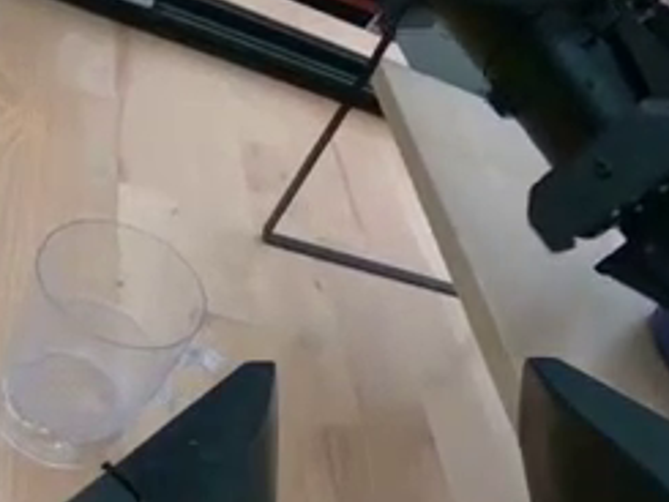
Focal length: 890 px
Input: What's the distance from my viewpoint to the point at 23,143? In m, please.
Output: 0.522 meters
Input: Give the depth of the point at 299,55 relative to the camera. In m, please.
Output: 0.768 meters
Input: I'd like the distance from the camera to the point at 31,481. In m, please.
Output: 0.363 meters
Input: Camera distance of the point at 113,85? In m, please.
Output: 0.619 meters
